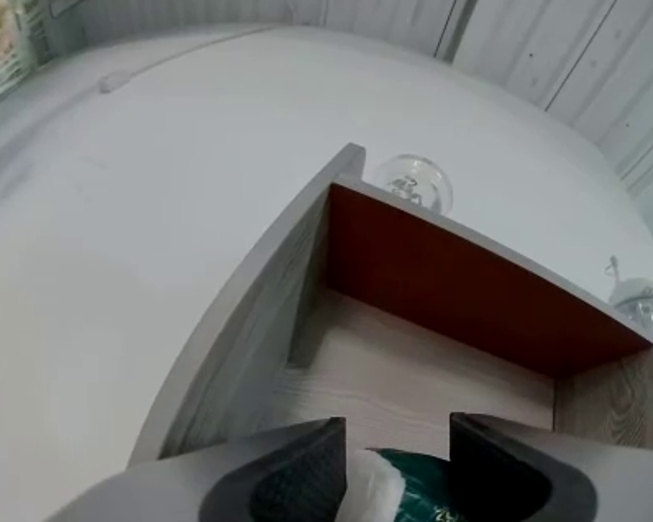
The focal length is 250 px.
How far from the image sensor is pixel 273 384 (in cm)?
19.1

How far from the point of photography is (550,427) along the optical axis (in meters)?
0.156

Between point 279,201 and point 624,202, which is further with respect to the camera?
point 624,202

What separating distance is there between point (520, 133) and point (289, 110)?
71.6 centimetres

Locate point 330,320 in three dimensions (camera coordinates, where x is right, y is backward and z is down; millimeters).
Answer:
(3, -237, 57)

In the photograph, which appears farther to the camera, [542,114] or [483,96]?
[542,114]

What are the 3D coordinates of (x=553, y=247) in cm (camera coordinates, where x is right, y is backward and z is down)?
(38.9, -31.8, -4.0)

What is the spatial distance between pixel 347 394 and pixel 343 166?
7.09 inches

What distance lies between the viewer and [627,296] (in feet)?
0.552

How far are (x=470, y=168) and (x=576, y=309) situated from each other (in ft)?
1.301

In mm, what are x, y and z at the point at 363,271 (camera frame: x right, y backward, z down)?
(30, -206, 9)

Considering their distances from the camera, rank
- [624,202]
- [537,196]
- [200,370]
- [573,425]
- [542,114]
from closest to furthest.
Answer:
[200,370] < [573,425] < [537,196] < [624,202] < [542,114]

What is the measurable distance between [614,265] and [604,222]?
1.179 feet

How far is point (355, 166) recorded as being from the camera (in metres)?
0.181

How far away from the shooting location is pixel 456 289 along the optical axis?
166 mm

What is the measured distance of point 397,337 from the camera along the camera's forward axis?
227 millimetres

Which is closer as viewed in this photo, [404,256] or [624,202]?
[404,256]

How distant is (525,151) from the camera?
54.1 centimetres

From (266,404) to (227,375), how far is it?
0.333 feet

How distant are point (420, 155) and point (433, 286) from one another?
350mm

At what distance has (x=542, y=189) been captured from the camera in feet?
1.399

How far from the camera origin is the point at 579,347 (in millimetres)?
134

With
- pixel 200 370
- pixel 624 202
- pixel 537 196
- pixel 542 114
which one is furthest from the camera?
pixel 542 114
